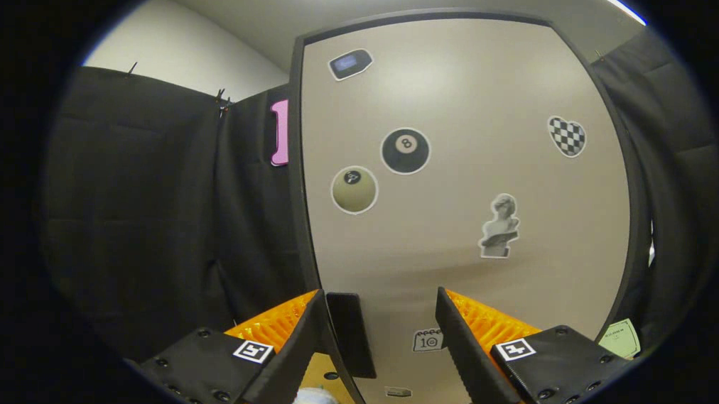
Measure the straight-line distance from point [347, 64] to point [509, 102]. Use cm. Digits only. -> 18.8
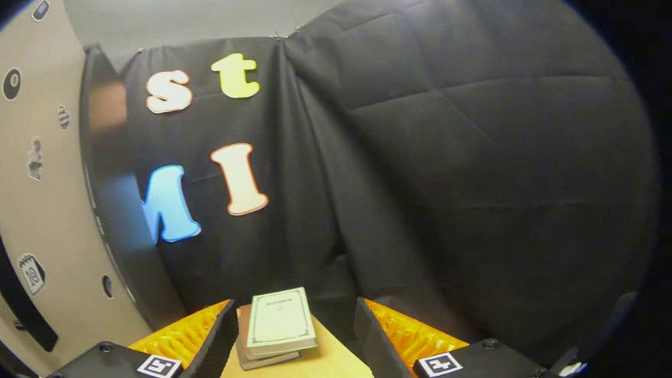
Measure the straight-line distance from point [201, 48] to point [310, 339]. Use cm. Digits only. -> 130.5
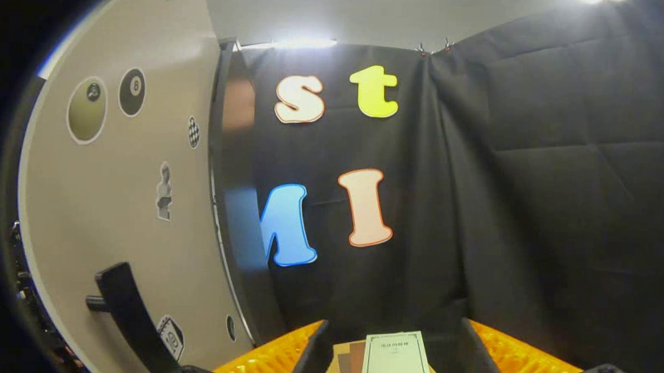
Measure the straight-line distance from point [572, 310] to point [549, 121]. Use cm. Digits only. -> 61.1
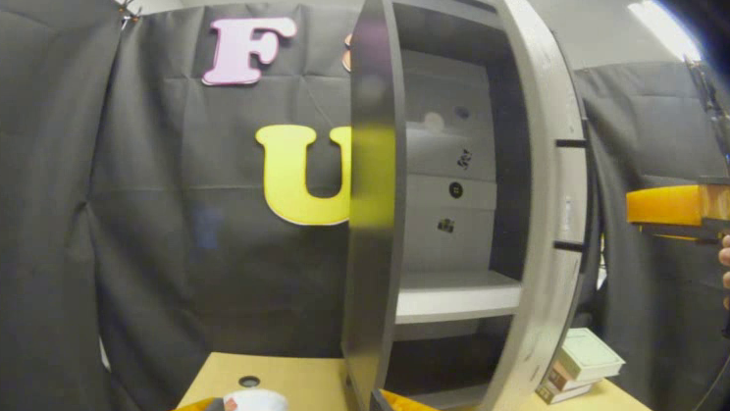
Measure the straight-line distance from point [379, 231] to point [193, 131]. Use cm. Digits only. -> 65.5
